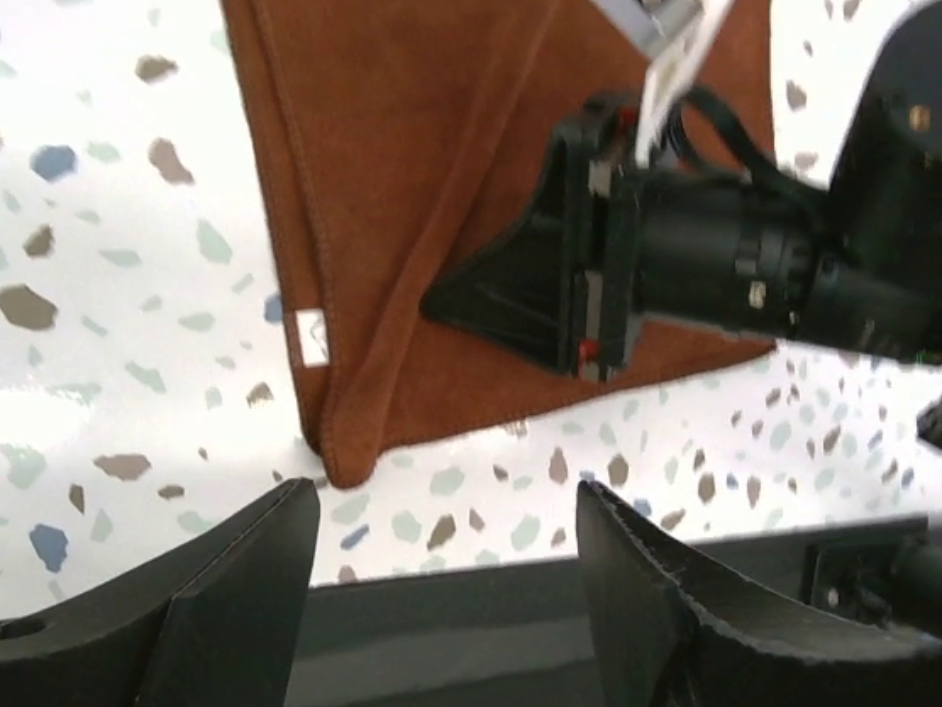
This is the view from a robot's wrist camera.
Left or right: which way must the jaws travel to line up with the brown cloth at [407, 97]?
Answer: left
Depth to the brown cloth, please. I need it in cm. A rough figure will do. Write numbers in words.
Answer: thirty centimetres
